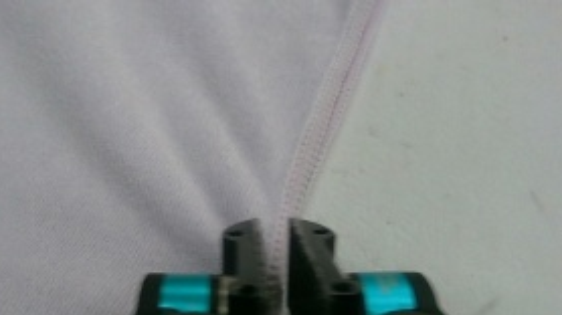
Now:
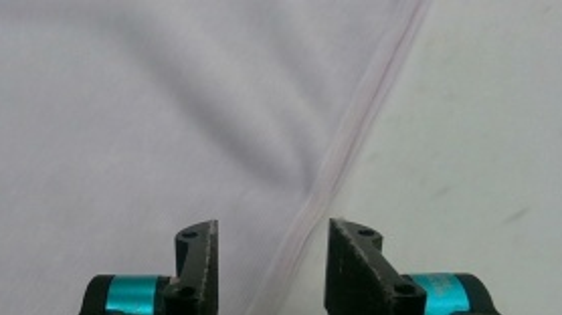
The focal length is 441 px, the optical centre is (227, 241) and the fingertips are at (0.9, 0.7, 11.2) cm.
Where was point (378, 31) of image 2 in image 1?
[324, 55]
